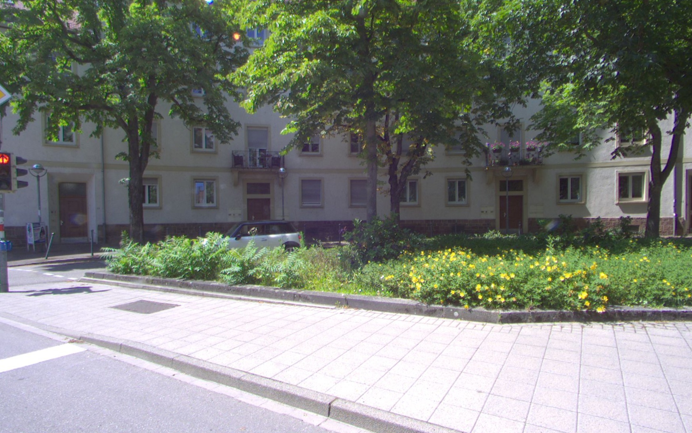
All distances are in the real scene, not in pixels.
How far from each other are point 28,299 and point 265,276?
4.66 meters

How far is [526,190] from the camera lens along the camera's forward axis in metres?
23.8

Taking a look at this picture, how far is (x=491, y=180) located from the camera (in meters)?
23.6

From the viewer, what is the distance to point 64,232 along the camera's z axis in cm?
2002

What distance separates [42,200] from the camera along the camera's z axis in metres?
18.8

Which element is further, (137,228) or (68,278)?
(137,228)

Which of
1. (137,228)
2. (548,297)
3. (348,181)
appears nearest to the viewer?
(548,297)

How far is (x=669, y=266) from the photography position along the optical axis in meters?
5.50

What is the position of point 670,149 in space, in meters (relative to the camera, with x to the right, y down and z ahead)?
(17.47, -3.44, 21.70)

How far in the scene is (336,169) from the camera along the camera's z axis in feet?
79.2

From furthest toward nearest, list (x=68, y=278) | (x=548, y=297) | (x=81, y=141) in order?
(x=81, y=141)
(x=68, y=278)
(x=548, y=297)

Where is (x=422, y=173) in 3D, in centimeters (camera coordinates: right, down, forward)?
(472, -254, 2449)

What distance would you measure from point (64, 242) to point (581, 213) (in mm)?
27947

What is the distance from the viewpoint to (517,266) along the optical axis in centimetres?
572

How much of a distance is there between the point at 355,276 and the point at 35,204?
19169mm

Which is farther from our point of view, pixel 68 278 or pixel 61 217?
pixel 61 217

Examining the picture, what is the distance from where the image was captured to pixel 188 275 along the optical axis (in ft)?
27.5

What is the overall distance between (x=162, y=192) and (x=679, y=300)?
2195 cm

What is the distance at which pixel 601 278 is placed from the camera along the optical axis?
5.01 meters

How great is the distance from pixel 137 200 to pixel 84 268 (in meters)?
6.19

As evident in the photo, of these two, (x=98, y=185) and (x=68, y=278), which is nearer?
(x=68, y=278)

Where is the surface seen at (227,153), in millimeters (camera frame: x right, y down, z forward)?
(-6869, -3497, 22739)

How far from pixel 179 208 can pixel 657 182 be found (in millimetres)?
24128
